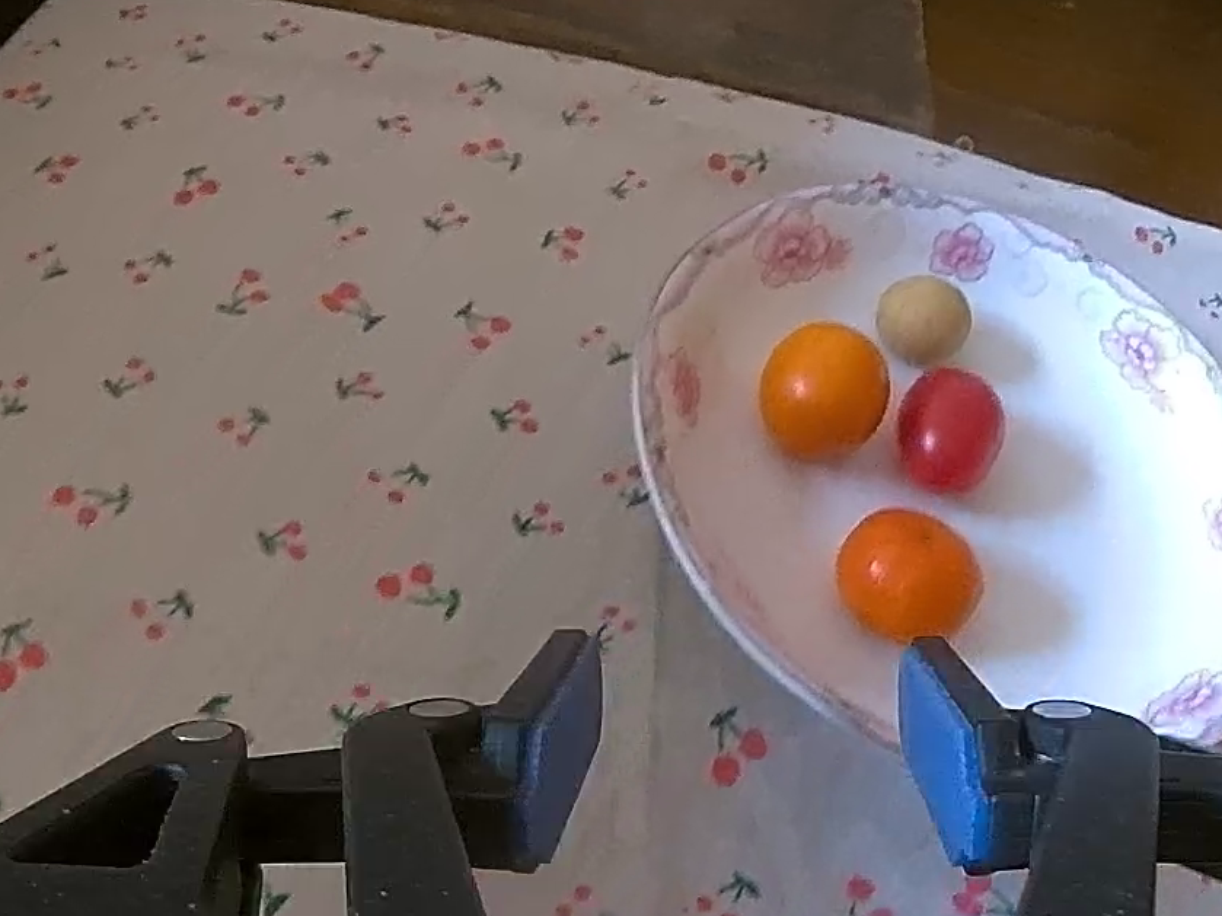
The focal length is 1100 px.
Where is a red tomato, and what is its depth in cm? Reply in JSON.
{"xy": [950, 420], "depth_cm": 27.4}
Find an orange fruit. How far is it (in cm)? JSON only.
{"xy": [829, 374], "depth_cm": 26.5}
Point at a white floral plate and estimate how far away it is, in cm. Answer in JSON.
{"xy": [1128, 526], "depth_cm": 29.9}
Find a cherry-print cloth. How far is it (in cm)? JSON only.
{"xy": [214, 374], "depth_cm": 24.9}
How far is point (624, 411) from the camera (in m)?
0.282
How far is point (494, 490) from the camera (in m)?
0.256
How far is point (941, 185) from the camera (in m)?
0.367
